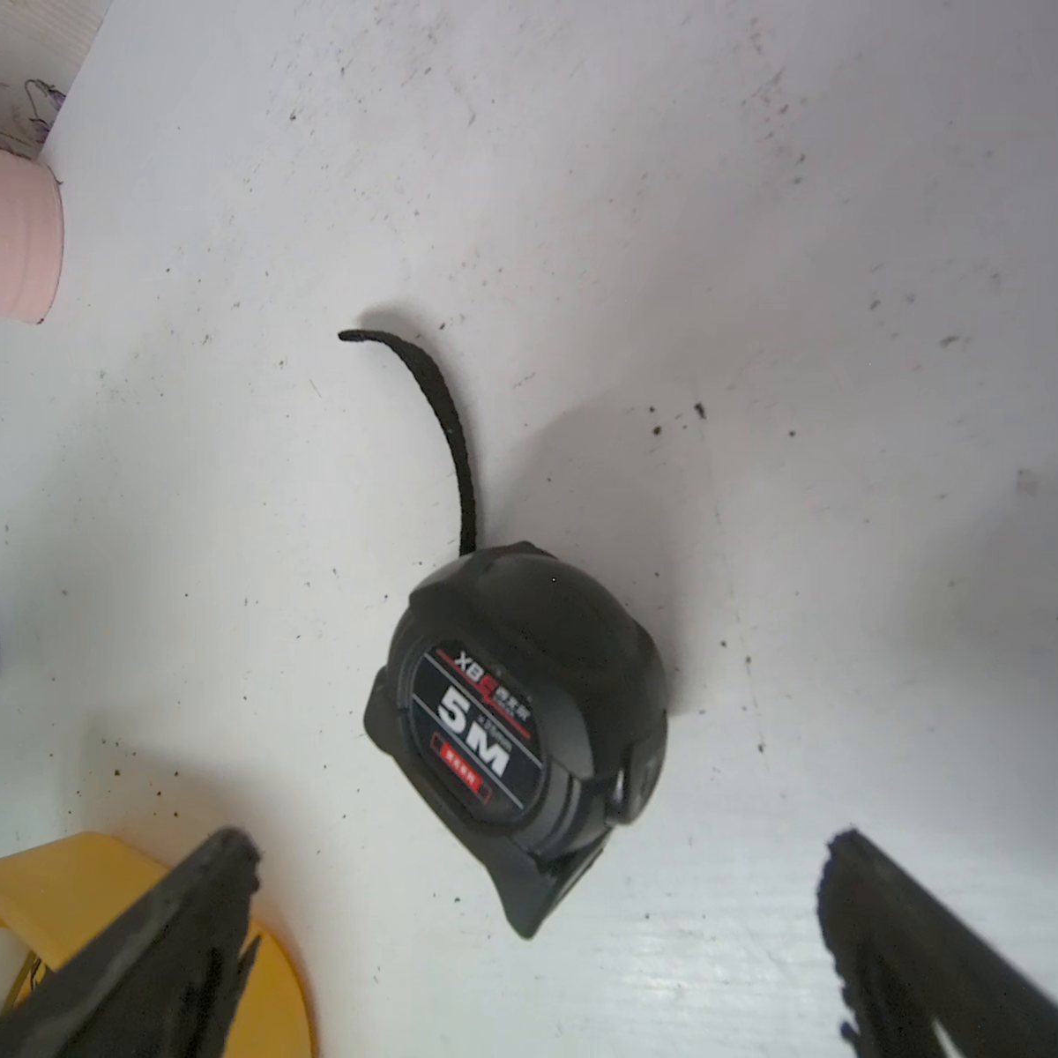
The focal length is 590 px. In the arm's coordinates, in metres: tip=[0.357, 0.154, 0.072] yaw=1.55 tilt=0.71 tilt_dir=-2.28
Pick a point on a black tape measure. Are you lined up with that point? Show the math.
Black tape measure: pixel (516, 707)
Where the gripper would land if lowered straight down: (612, 785)
Offset right in the picture ≈ -0.019 m
Offset up in the picture ≈ 0.014 m
Picture right, in the arm's axes = (cos(yaw), sin(yaw)) = (cos(1.55), sin(1.55)) = (0.021, 1.000)
Picture up, in the arm's axes = (-sin(yaw), cos(yaw)) = (-1.000, 0.021)
Move = offset right × picture right + offset up × picture up = -0.019 × (0.021, 1.000) + 0.014 × (-1.000, 0.021) = (-0.014, -0.019) m
Target = tip + move = (0.357, 0.154) + (-0.014, -0.019) = (0.343, 0.135) m
Length of the move = √((-0.014)² + (-0.019)²) = 0.024 m
Lined up (within 0.02 m)? 0.024 ≥ 0.02, so no
